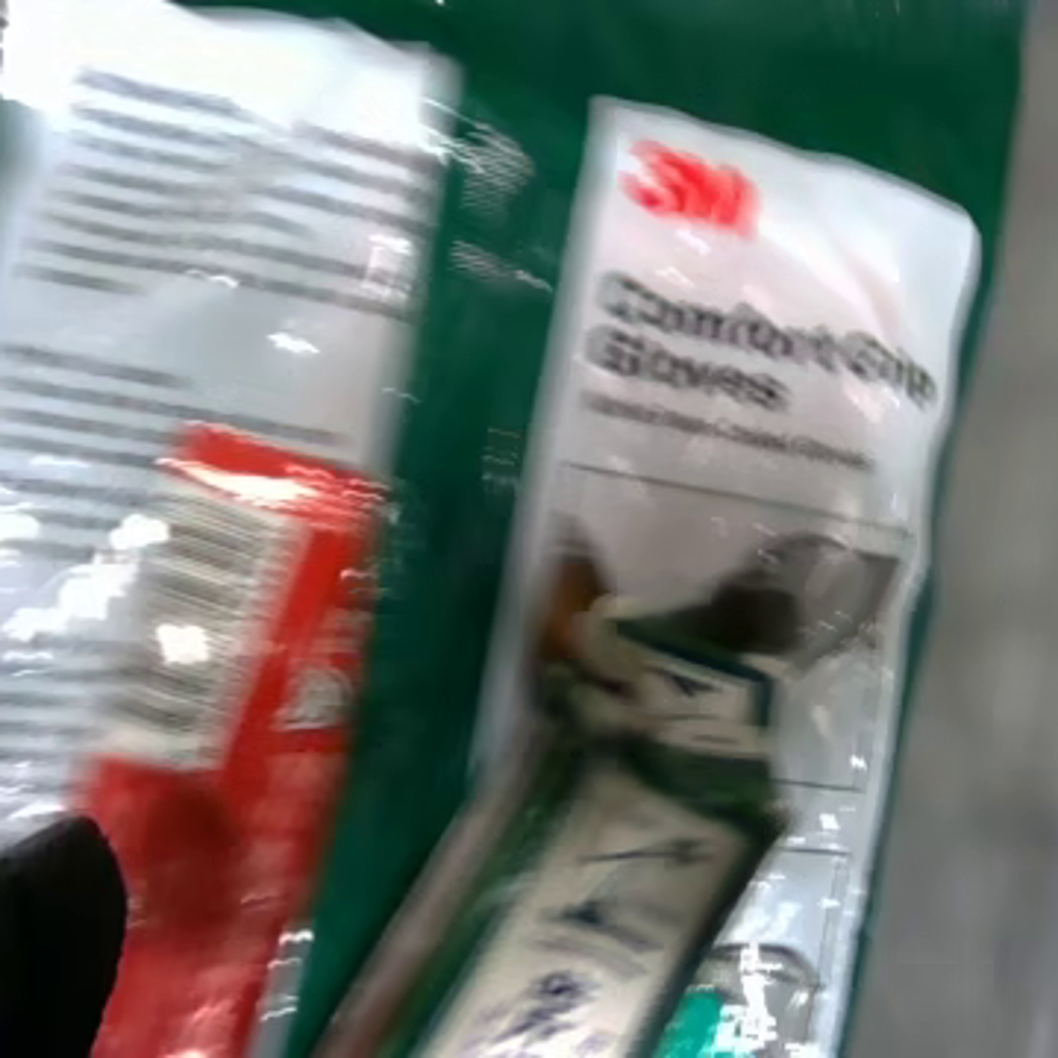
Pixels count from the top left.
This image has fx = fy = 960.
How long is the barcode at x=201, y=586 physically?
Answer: Measured along its longest side, the barcode at x=201, y=586 is about 1.3 in.
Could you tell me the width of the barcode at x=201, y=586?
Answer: In reality, the barcode at x=201, y=586 is 0.5 in wide.
